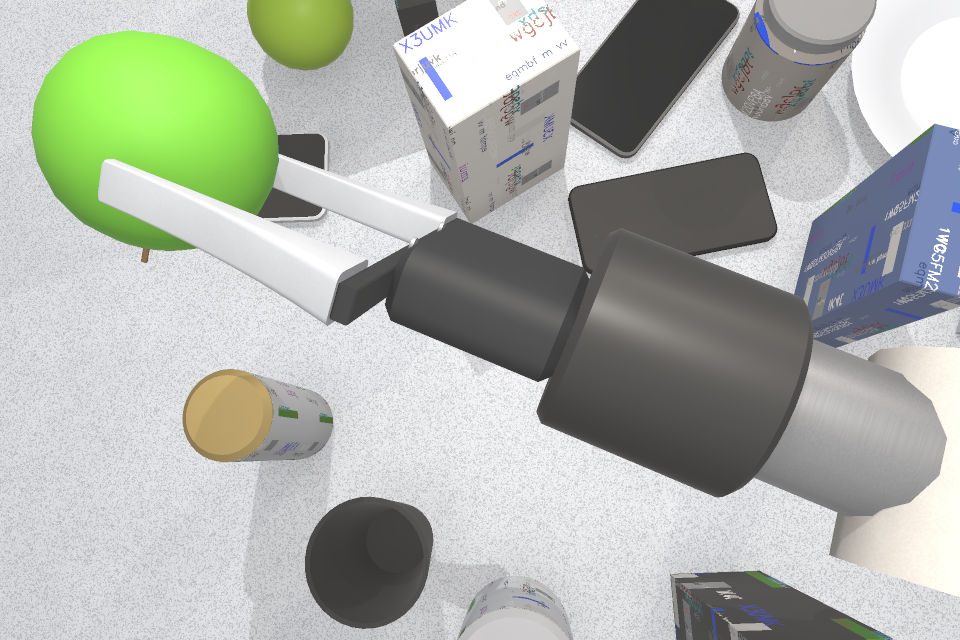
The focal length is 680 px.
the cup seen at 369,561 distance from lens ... 488mm
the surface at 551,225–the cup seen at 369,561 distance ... 285mm
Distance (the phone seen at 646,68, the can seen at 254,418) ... 400mm
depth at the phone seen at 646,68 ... 547mm
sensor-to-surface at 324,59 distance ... 539mm
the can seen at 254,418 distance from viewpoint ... 387mm
